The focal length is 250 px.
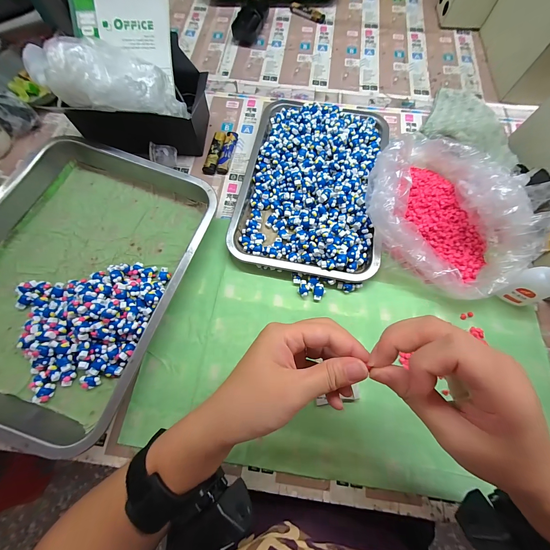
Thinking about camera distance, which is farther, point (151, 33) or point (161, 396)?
point (151, 33)

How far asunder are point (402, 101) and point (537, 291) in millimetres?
384

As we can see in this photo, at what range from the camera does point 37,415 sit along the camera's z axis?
0.291m

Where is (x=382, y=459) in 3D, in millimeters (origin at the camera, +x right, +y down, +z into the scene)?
(115, 198, 270)

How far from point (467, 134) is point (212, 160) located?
0.407 meters

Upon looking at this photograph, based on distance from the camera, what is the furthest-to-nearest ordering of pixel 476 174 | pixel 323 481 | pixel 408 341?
pixel 476 174 → pixel 323 481 → pixel 408 341

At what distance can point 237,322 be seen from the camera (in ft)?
1.078

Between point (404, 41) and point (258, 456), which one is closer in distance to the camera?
point (258, 456)

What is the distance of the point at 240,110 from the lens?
460 millimetres

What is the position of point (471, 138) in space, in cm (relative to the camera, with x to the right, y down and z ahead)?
(30.8, -21.3, 39.3)

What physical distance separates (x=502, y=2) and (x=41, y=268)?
923mm

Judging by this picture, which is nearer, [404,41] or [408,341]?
[408,341]

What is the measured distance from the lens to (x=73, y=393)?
0.985ft

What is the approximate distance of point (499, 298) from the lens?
33.4 centimetres

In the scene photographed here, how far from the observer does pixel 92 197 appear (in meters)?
0.374

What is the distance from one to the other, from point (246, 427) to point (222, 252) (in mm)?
243

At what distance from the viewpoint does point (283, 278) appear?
1.134ft

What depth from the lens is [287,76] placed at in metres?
0.491

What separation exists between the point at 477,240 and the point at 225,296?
0.354 m

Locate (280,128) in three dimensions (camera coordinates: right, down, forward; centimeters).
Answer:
(0.9, -24.3, 41.7)

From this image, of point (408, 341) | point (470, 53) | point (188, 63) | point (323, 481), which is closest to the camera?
point (408, 341)

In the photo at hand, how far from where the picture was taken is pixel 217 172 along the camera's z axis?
16.08 inches

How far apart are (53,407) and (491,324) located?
54.9cm
